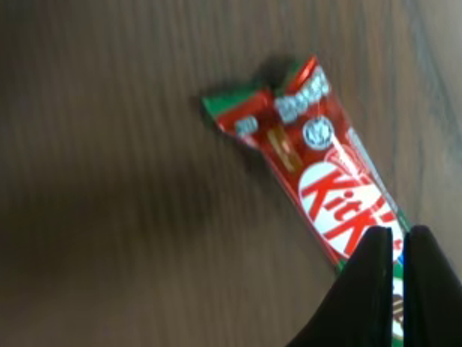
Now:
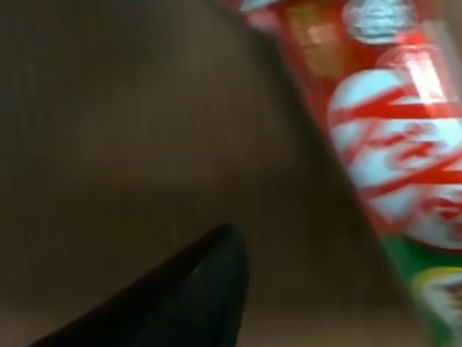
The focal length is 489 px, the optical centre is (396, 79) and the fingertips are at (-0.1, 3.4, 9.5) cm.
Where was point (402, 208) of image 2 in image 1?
[347, 243]
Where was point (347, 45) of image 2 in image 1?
[304, 150]
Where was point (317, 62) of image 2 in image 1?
[288, 161]
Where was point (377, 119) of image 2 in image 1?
[326, 191]
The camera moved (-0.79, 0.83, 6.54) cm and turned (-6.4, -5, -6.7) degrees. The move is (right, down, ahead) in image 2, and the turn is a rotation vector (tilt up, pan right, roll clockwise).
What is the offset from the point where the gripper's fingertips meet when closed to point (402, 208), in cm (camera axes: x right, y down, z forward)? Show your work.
Same point in image 1: (347, 243)
Lens distortion: small
Without the rotation = (347, 243) rotated by (6.4, 5, 6.7) degrees = (376, 179)
Parallax in y = 179 - 208 = -29 px
Pixels from centre = 179 - 79 = 100 px
Depth = (focal length · move down - pixels from centre · move ahead) / parallax = (489 · 0.83 - 100 · 6.54) / (-29) = (405.87 - 654) / (-29) = -248.13 / (-29) = 8.6 cm
Right of the camera = (x - centre x) · depth / focal length = (402 - 396) · 8.6 / 489 = 0.1 cm
Down from the camera = (y - centre y) · depth / focal length = (208 - 79) · 8.6 / 489 = 2.3 cm
From the fingertips = (right, down, depth) - fingertips = (0.1, 2.3, 8.6) - (-0.1, 3.4, 9.5) = (0.2, -1.1, -0.9) cm
Between the fingers? maybe
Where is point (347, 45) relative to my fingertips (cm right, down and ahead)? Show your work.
Same point in image 1: (304, 150)
Lens distortion: small
Without the rotation = (304, 150) rotated by (6.4, 5, 6.7) degrees = (344, 86)
Parallax in y = 86 - 45 = 41 px
Pixels from centre = 86 - 79 = 7 px
Depth = (focal length · move down - pixels from centre · move ahead) / parallax = (489 · 0.83 - 7 · 6.54) / 41 = (405.87 - 45.78) / 41 = 360.09 / 41 = 8.8 cm
Right of the camera = (x - centre x) · depth / focal length = (347 - 396) · 8.8 / 489 = -0.9 cm
Down from the camera = (y - centre y) · depth / focal length = (45 - 79) · 8.8 / 489 = -0.6 cm
From the fingertips = (right, down, depth) - fingertips = (-0.9, -0.6, 8.8) - (-0.1, 3.4, 9.5) = (-0.8, -4.0, -0.7) cm
Between the fingers? no
